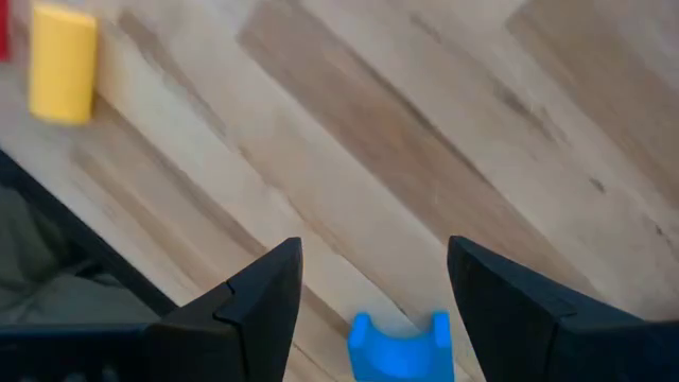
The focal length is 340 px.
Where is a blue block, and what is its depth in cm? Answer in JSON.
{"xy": [389, 359], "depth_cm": 21.0}
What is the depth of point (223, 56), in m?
0.197
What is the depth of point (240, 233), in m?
0.231
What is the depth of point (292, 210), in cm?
21.8
